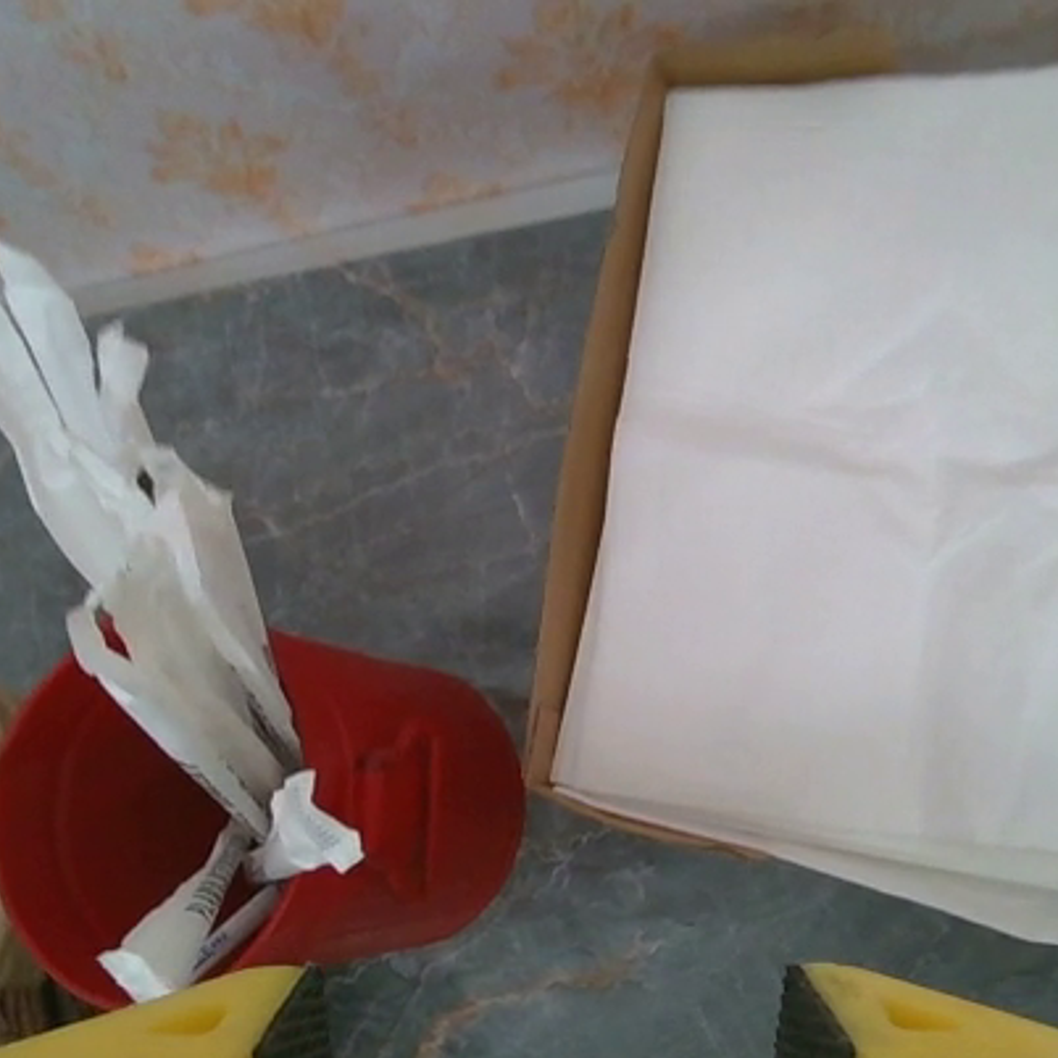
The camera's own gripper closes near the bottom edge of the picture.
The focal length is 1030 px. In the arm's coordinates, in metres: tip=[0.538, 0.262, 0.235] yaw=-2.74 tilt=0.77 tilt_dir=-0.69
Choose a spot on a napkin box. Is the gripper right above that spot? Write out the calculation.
Napkin box: at (985, 475)
Where the gripper would land: (866, 901)
Gap right in the image: about 0.040 m
Gap up in the image: about 0.102 m
Image right, in the arm's axes = (cos(yaw), sin(yaw)) = (cos(-2.74), sin(-2.74)) = (-0.920, -0.391)
Image up, in the arm's axes = (-sin(yaw), cos(yaw)) = (0.391, -0.920)
Move = gap right * image right + gap up * image up = 0.040 * (-0.920, -0.391) + 0.102 * (0.391, -0.920) = (0.003, -0.109) m
Target = tip + move = (0.538, 0.262) + (0.003, -0.109) = (0.541, 0.153) m
Length of the move = sqrt(0.003^2 + (-0.109)^2) = 0.109 m
Lined up (within 0.02 m)? 0.109 >= 0.02, so no
